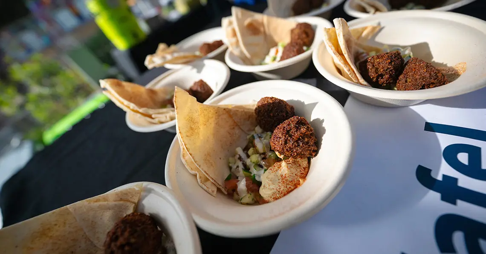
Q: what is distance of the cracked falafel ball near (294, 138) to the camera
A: Depth: 21 centimeters.
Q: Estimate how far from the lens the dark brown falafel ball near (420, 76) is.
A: I'd estimate 22 centimeters.
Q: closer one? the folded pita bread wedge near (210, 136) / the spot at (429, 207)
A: The spot at (429, 207) is closer to the camera.
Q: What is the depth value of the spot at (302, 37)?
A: Roughly 34 centimeters.
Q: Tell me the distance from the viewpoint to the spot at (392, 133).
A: Looks like 24 centimeters.
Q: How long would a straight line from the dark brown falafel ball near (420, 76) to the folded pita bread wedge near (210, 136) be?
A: I get 22 centimeters.
